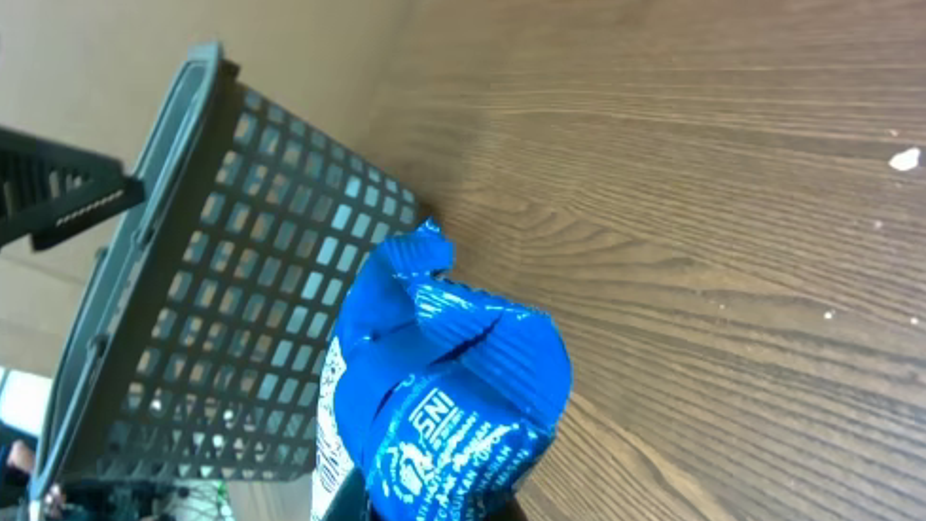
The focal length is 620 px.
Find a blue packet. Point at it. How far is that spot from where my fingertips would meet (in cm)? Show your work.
Where the fingertips would meet: pixel (423, 503), depth ≈ 9.5 cm
Blue packet: pixel (453, 376), depth ≈ 7.7 cm
Forward = object depth - fingertip depth = 7.7 - 9.5 = -1.8 cm
Right of the fingertips ≈ 0.4 cm
Down from the fingertips ≈ -2.2 cm
Total distance = √(forward² + right² + down²) = √((-1.8)² + 0.4² + (-2.2)²) = 2.9 cm
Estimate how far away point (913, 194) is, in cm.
31.1
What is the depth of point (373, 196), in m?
0.600
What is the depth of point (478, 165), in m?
0.648
